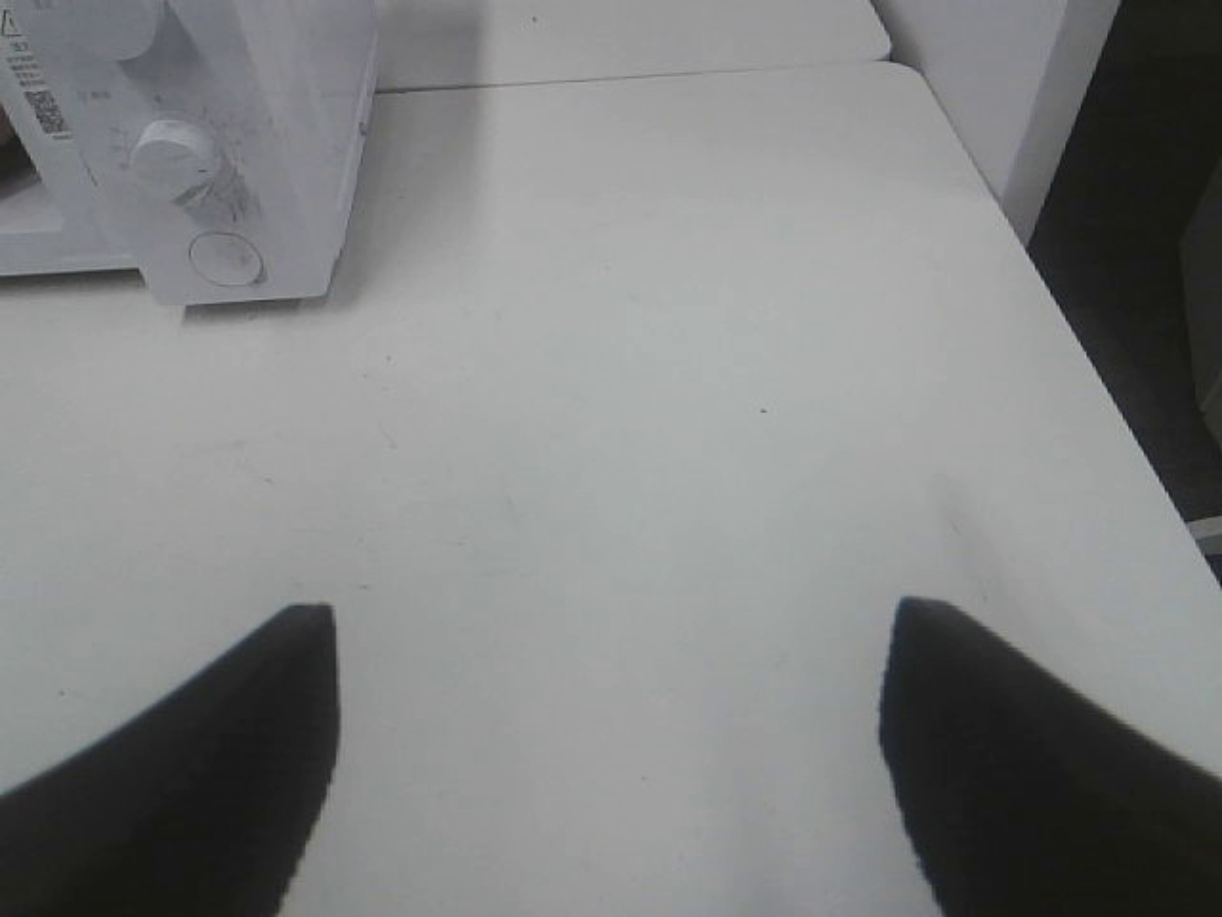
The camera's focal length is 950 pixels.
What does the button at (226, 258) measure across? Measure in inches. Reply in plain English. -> The span of the button at (226, 258) from edge to edge is 1.4 inches.
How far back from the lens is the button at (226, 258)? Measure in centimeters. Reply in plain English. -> The button at (226, 258) lies at roughly 49.9 centimeters from the camera.
